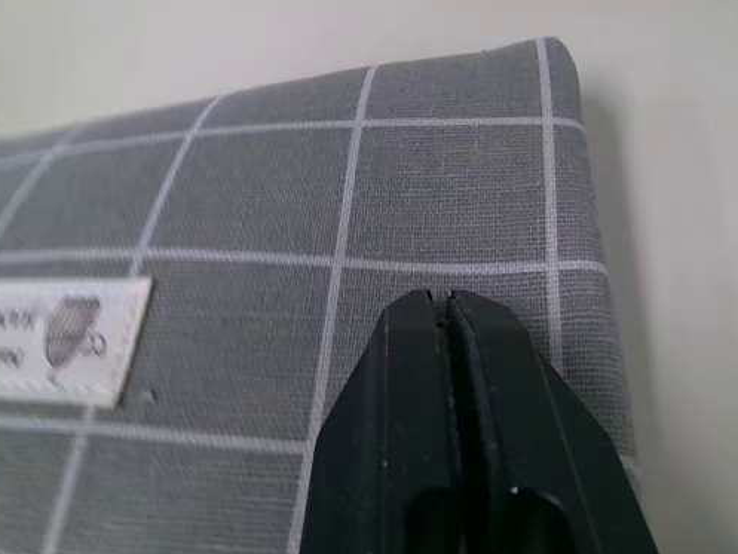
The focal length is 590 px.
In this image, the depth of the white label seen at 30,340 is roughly 0.111 m.
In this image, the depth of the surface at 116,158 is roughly 0.139 m.
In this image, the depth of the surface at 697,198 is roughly 0.126 m.
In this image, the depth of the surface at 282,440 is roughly 0.094 m.
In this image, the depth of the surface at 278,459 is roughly 0.093 m.
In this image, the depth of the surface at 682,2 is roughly 0.170 m.
